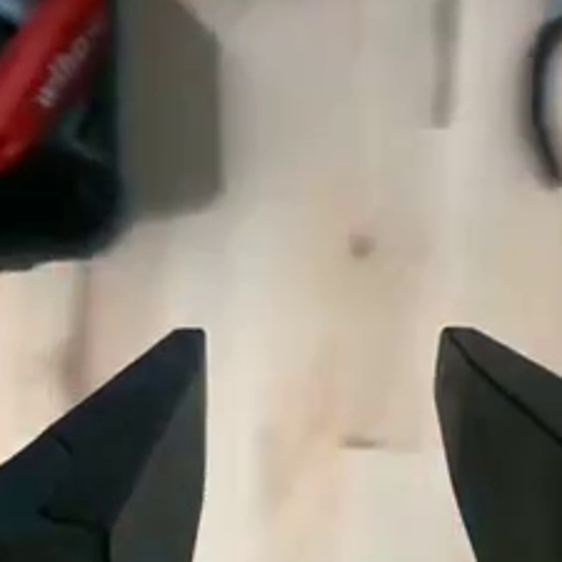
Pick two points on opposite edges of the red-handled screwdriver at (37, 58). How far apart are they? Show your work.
Actual size ≈ 2.3 cm
Endpoints: (11, 39), (82, 91)
Size in pixels = √((82 − 11)² + (91 − 39)²) = 88 px
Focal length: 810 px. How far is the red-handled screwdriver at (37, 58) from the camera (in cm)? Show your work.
Distance = focal length × actual size / size in pixels = 810 × 2.3 / 88 = 21.2 cm
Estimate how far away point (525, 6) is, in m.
0.37
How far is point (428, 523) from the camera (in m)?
0.39
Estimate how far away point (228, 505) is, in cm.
40.3
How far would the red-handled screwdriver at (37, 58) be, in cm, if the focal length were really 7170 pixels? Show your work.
Distance = focal length × actual size / size in pixels = 7170 × 2.3 / 88 = 187.4 cm
